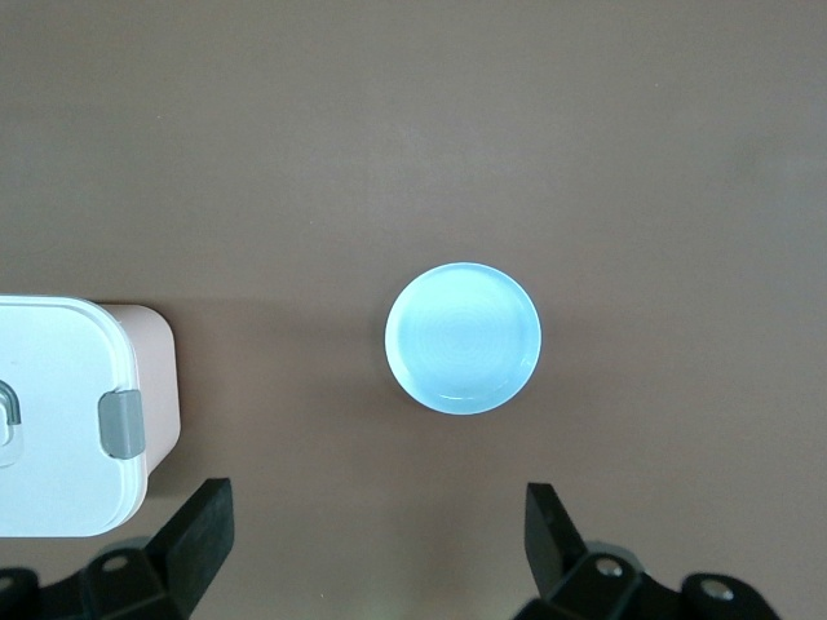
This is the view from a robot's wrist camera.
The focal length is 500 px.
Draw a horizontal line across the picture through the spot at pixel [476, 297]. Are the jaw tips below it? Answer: Yes.
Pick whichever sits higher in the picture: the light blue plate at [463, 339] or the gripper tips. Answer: In the picture, the light blue plate at [463, 339] appears higher than the gripper tips.
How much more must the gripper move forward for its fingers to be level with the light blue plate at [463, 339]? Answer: Close to 44.4 centimetres.
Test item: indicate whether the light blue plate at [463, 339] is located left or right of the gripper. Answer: Easy: right.
